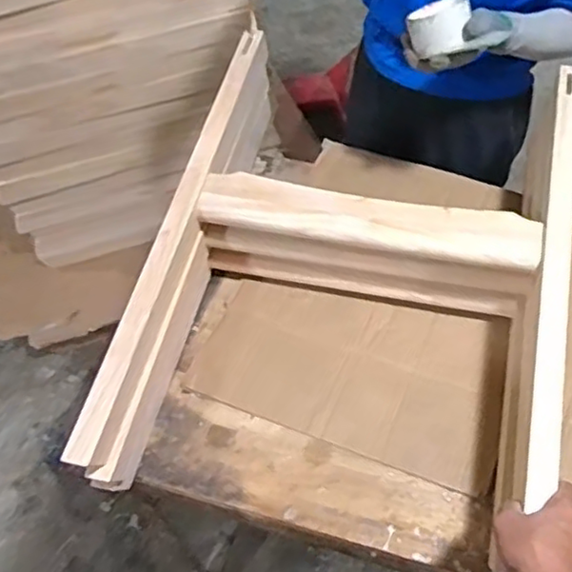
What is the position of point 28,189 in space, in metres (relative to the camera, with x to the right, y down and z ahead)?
(-0.647, -0.238, 1.696)

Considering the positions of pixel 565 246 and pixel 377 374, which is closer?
pixel 565 246

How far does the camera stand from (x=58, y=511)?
5.152ft

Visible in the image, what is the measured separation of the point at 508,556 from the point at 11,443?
150.6 cm

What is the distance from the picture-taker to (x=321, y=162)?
114.3 centimetres

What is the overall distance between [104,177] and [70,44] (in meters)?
0.361

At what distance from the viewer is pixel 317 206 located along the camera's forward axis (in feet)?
2.823

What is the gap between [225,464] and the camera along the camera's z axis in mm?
803

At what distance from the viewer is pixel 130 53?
61.02 inches

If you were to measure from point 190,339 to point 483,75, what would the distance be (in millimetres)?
672

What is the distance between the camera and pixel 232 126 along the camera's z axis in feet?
3.164

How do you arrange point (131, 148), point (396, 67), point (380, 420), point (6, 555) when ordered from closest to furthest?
point (380, 420) < point (396, 67) < point (6, 555) < point (131, 148)

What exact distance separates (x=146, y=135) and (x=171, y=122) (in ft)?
0.244

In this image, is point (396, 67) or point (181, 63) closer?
point (396, 67)

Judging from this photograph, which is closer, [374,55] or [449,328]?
[449,328]

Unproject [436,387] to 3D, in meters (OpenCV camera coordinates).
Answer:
(0.204, 0.139, 0.858)

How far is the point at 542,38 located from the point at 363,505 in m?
0.712

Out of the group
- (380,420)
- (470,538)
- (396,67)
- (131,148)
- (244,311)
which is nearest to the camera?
(470,538)

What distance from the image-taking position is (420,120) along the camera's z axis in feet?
3.823

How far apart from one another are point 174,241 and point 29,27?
853 mm

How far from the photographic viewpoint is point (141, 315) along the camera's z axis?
76.3cm

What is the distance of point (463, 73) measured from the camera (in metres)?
1.119

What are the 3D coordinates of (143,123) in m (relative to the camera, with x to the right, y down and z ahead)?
(-0.356, -0.406, 1.688)
